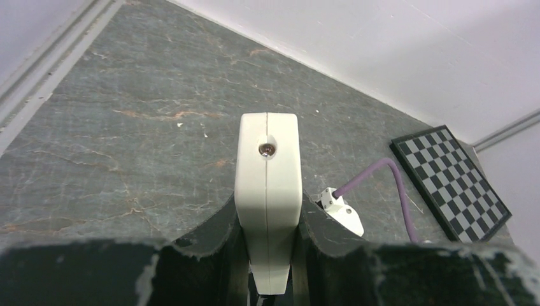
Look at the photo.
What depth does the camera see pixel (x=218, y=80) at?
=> about 22.1 in
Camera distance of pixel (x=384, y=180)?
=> about 25.0 in
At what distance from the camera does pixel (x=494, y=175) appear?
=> about 34.6 in
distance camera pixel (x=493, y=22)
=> about 24.8 in
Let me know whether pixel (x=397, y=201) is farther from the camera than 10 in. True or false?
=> true
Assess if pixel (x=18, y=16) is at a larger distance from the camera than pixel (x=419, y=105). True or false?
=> false
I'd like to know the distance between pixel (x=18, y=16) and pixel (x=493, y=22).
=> about 36.1 in
